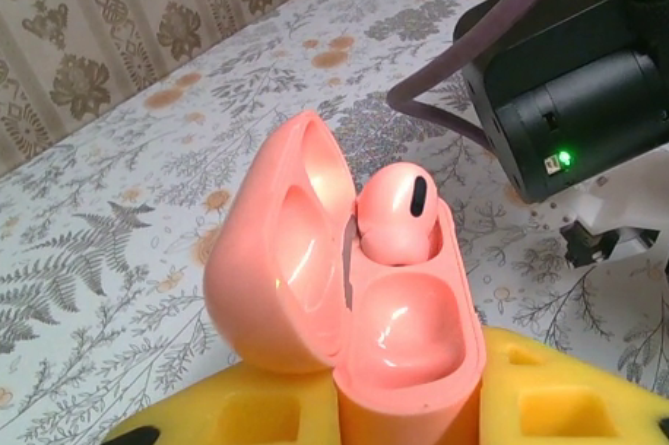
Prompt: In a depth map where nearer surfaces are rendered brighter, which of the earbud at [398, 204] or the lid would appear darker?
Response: The earbud.

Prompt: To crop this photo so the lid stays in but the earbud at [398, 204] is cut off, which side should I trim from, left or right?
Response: Right.

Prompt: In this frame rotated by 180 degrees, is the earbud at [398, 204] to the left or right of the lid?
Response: Left.

